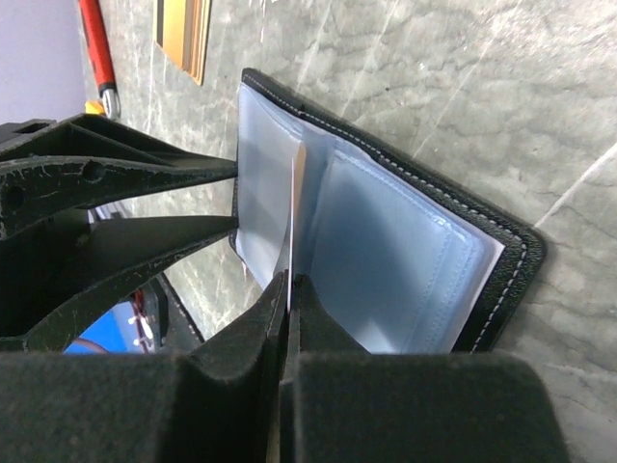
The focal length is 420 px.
The camera's distance to the spot at pixel (174, 332) comes out to 42.0 cm.
The camera's distance to the spot at pixel (593, 108) comes out to 8.8 cm.
The camera's distance to the spot at pixel (543, 256) comes out to 10.0 cm.
The camera's distance to the spot at pixel (207, 173) comes out to 19.9 cm.
